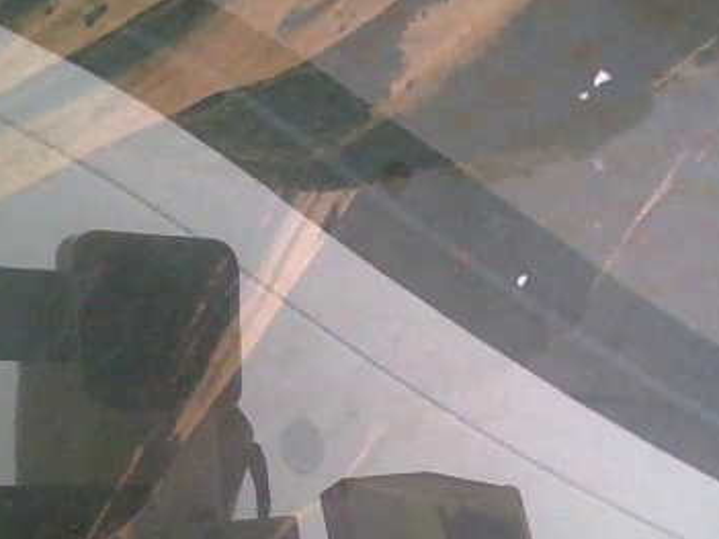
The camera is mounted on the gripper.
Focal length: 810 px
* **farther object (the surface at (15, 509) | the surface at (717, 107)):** surface at (717, 107)
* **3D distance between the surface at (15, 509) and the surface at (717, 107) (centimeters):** 11
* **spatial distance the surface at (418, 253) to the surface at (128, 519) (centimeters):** 5
